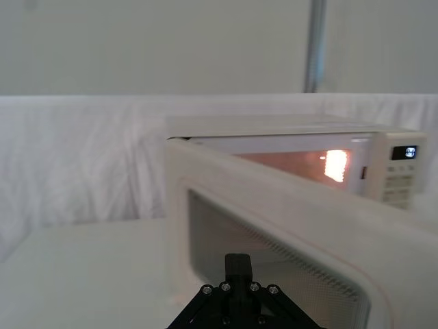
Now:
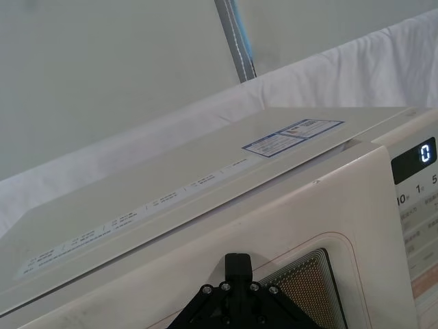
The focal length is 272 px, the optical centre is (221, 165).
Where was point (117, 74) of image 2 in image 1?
[221, 55]
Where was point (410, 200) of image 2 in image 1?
[394, 172]
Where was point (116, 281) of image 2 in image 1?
[269, 138]
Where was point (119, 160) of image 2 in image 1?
[219, 110]
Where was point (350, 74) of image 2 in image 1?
[386, 115]
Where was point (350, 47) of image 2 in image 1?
[393, 98]
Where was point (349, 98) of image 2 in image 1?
hidden
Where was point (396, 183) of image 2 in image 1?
[390, 159]
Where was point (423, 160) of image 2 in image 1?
[407, 155]
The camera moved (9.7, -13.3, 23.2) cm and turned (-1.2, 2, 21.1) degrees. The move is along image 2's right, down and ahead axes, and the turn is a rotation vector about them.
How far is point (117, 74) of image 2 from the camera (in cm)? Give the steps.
In image 1: (221, 55)
Lens distortion: small
Without the rotation = (221, 55) rotated by (1.2, -2, -21.1) degrees = (171, 57)
Parallax in x = 171 − 117 = 54 px
Pixels from centre = 171 − 221 = -50 px
Depth = (focal length × move right − pixels from centre × move ahead) / parallax = (272 × 9.7 − (-50) × 23.2) / 54 = (2638.4 − (-1160)) / 54 = 3798.4 / 54 = 70.3 cm
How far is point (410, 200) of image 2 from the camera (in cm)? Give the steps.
In image 1: (394, 172)
Lens distortion: small
Without the rotation = (394, 172) rotated by (1.2, -2, -21.1) degrees = (372, 106)
Parallax in y = 106 − 200 = -94 px
Pixels from centre = 106 − 165 = -59 px
Depth = (focal length × move down − pixels from centre × move ahead) / parallax = (272 × (-13.3) − (-59) × 23.2) / (-94) = (-3617.6 − (-1368.8)) / (-94) = -2248.8 / (-94) = 23.9 cm
